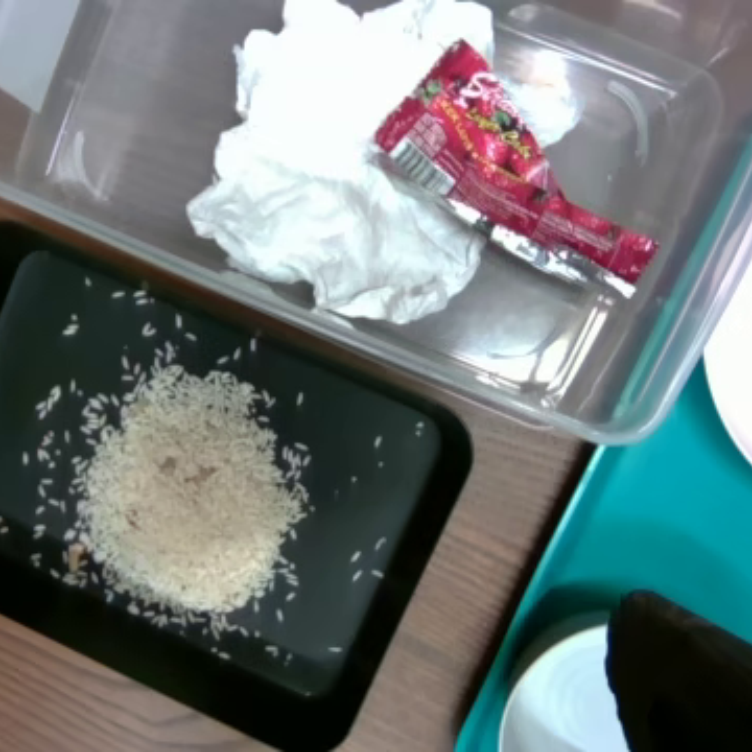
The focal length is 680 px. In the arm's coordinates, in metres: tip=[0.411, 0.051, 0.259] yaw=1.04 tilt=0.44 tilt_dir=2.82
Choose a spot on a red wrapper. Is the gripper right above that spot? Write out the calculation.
Red wrapper: at (456, 138)
Where the gripper would land: (334, 431)
Offset right in the picture ≈ 0.056 m
Offset up in the picture ≈ 0.140 m
Picture right, in the arm's axes = (cos(yaw), sin(yaw)) = (cos(1.04), sin(1.04)) = (0.506, 0.862)
Picture up, in the arm's axes = (-sin(yaw), cos(yaw)) = (-0.862, 0.506)
Move = offset right · picture right + offset up · picture up = 0.056 · (0.506, 0.862) + 0.140 · (-0.862, 0.506) = (-0.092, 0.119) m
Goal = tip + move = (0.411, 0.051) + (-0.092, 0.119) = (0.319, 0.170) m
Length of the move = √((-0.092)² + 0.119²) = 0.150 m
Lined up (within 0.02 m)? 0.150 ≥ 0.02, so no
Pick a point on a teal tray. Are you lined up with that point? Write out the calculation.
Teal tray: at (677, 529)
Where the gripper would land: (334, 431)
Offset right in the picture ≈ 0.172 m
Offset up in the picture ≈ -0.045 m
Picture right, in the arm's axes = (cos(yaw), sin(yaw)) = (cos(1.04), sin(1.04)) = (0.506, 0.862)
Picture up, in the arm's axes = (-sin(yaw), cos(yaw)) = (-0.862, 0.506)
Move = offset right · picture right + offset up · picture up = 0.172 · (0.506, 0.862) + (-0.045) · (-0.862, 0.506) = (0.126, 0.125) m
Goal = tip + move = (0.411, 0.051) + (0.126, 0.125) = (0.537, 0.176) m
Length of the move = √(0.126² + 0.125²) = 0.177 m
Lined up (within 0.02 m)? 0.177 ≥ 0.02, so no
